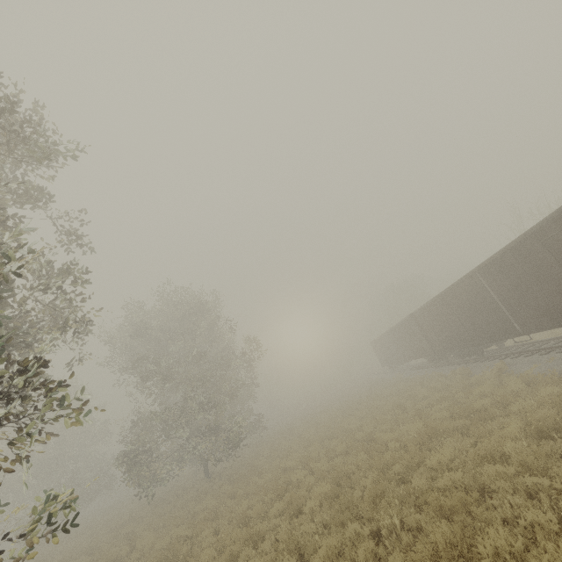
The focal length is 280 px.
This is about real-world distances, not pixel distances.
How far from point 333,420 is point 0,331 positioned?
75.0 ft

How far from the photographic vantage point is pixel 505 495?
18.4 feet

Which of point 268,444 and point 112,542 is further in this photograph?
point 268,444

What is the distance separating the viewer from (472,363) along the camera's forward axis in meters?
18.7

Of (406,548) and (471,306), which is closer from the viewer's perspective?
(406,548)

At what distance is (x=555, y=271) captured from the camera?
34.0ft

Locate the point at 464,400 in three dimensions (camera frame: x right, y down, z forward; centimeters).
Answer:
(823, 536, 1257)

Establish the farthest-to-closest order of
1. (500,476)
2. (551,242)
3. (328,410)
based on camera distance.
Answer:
(328,410) → (551,242) → (500,476)

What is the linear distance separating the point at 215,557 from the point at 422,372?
23627 millimetres

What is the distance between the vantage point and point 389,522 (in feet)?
21.0

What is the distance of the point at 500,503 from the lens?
5.62m

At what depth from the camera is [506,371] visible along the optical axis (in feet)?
46.2

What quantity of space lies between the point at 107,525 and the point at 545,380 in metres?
29.5

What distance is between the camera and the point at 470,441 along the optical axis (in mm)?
8328

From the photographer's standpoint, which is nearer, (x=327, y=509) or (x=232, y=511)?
(x=327, y=509)

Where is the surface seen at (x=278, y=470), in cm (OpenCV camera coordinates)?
(-11, 989, 1469)

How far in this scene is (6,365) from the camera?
505cm

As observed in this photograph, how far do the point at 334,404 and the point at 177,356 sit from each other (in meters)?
19.8

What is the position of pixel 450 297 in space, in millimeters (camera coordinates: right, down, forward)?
(10431, 997, 17250)

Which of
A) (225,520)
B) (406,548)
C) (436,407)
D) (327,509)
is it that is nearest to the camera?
(406,548)
